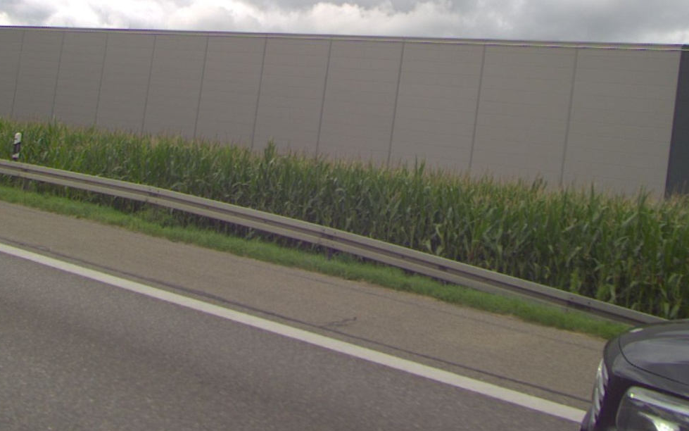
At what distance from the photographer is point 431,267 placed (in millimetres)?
10738

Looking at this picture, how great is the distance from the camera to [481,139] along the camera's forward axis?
191ft

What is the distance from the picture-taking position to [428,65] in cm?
6050

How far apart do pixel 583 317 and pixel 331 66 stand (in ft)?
188

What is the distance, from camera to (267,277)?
9.06m

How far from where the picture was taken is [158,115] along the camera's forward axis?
74114 mm

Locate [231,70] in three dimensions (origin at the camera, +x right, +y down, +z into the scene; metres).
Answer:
(-11.65, -14.29, 69.97)

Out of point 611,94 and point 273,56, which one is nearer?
point 611,94

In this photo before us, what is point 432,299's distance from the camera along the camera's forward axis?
32.0ft

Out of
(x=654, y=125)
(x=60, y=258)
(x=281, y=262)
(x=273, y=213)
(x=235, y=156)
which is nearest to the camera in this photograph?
(x=60, y=258)

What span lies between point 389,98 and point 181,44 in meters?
25.4

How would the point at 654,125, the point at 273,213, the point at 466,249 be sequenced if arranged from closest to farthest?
the point at 466,249
the point at 273,213
the point at 654,125

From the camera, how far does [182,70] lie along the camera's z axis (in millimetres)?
72648

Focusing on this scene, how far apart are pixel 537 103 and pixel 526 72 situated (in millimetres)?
2665

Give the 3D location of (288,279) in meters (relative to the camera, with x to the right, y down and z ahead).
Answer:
(-0.75, 0.81, 9.23)

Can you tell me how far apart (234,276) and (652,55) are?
51.8 meters

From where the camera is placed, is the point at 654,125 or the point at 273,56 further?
the point at 273,56

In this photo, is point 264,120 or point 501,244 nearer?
point 501,244

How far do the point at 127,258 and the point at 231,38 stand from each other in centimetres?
6434

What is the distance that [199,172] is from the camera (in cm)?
1653

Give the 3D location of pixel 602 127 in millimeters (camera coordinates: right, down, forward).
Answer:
(19819, -6578, 54242)

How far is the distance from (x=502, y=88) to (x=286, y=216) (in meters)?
46.6

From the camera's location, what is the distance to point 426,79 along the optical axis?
60491mm
